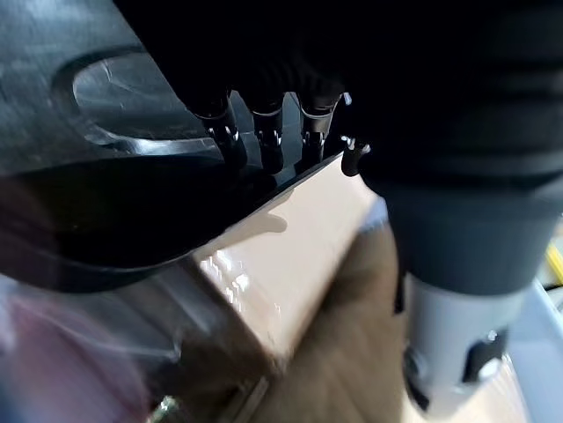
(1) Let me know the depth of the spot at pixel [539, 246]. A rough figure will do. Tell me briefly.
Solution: In camera coordinates, the spot at pixel [539, 246] has a depth of 6 cm.
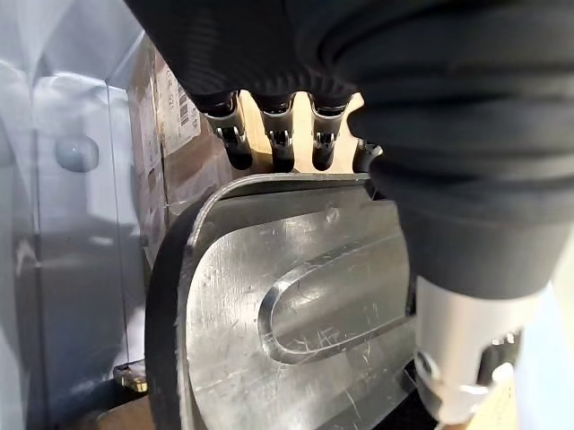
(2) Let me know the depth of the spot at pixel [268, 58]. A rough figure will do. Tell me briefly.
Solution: In camera coordinates, the spot at pixel [268, 58] has a depth of 8 cm.
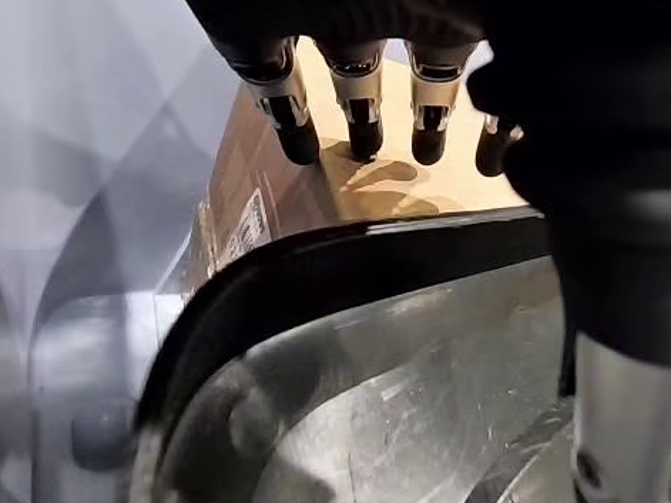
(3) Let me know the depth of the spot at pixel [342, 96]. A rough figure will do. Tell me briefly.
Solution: In camera coordinates, the spot at pixel [342, 96] has a depth of 17 cm.
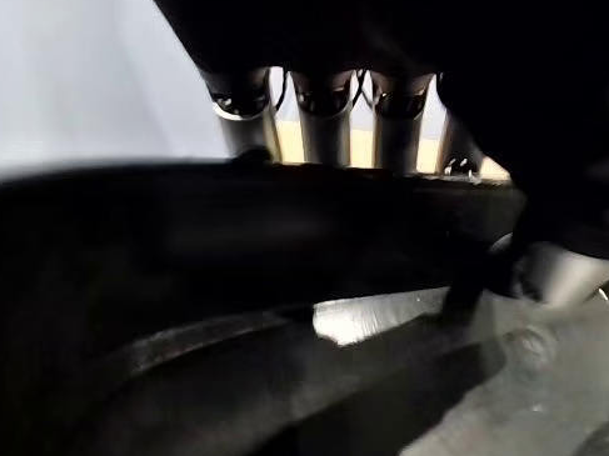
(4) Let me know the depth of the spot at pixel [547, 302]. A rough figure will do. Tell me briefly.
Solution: In camera coordinates, the spot at pixel [547, 302] has a depth of 9 cm.
